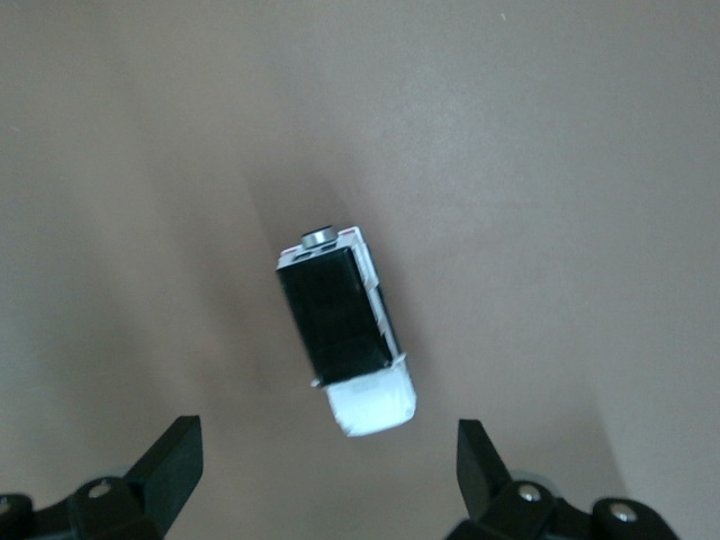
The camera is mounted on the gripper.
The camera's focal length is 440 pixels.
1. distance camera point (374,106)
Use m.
0.264 meters or so.
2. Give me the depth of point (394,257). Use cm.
About 27.8 centimeters from the camera.
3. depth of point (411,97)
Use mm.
Looks like 263 millimeters.
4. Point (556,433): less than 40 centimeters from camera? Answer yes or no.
yes
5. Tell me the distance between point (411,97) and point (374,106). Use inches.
roughly 0.9 inches
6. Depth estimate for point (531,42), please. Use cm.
The depth is 25.5 centimeters.
